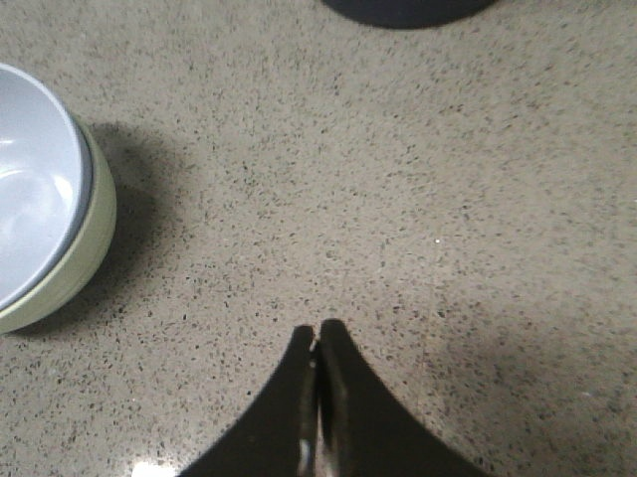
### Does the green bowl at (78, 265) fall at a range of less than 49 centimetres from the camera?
Yes.

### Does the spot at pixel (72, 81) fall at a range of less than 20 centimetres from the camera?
No.

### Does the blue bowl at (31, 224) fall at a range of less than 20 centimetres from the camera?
No.

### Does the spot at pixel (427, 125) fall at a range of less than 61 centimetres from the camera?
Yes.

